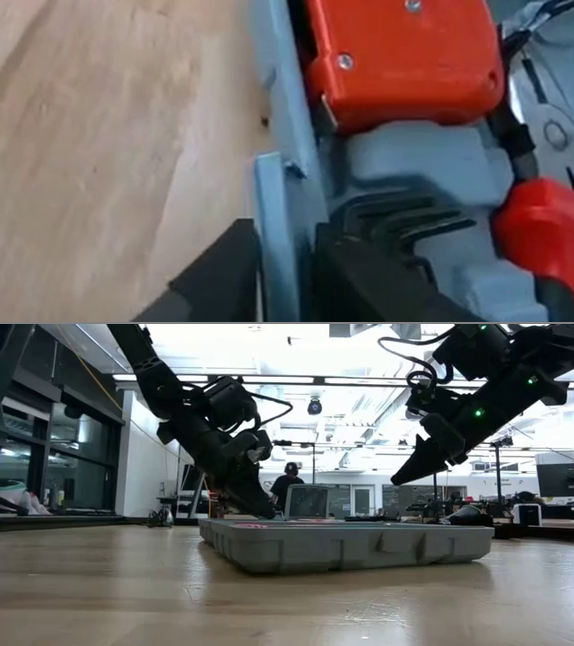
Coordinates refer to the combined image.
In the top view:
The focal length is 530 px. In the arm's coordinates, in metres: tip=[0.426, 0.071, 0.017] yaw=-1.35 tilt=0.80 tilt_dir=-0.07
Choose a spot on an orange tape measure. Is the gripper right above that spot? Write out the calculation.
Orange tape measure: pixel (400, 23)
Spot straight below the gripper: (281, 242)
Offset right in the image ≈ 0.035 m
Offset up in the image ≈ 0.059 m
Image right, in the arm's axes = (cos(yaw), sin(yaw)) = (cos(-1.35), sin(-1.35)) = (0.219, -0.976)
Image up, in the arm's axes = (-sin(yaw), cos(yaw)) = (0.976, 0.219)
Move = offset right × image right + offset up × image up = 0.035 × (0.219, -0.976) + 0.059 × (0.976, 0.219) = (0.065, -0.021) m
New position = tip + move = (0.426, 0.071) + (0.065, -0.021) = (0.491, 0.050) m
Length of the move = √(0.065² + (-0.021)²) = 0.068 m
Lined up (within 0.02 m)? 0.068 ≥ 0.02, so no
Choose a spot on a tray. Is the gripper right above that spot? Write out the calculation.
Tray: pixel (425, 158)
Spot straight below the gripper: (281, 242)
Offset right in the image ≈ 0.042 m
Offset up in the image ≈ 0.026 m
Image right, in the arm's axes = (cos(yaw), sin(yaw)) = (cos(-1.35), sin(-1.35)) = (0.219, -0.976)
Image up, in the arm's axes = (-sin(yaw), cos(yaw)) = (0.976, 0.219)
Move = offset right × image right + offset up × image up = 0.042 × (0.219, -0.976) + 0.026 × (0.976, 0.219) = (0.035, -0.035) m
New position = tip + move = (0.426, 0.071) + (0.035, -0.035) = (0.461, 0.036) m
Length of the move = √(0.035² + (-0.035)²) = 0.049 m
Lined up (within 0.02 m)? 0.049 ≥ 0.02, so no
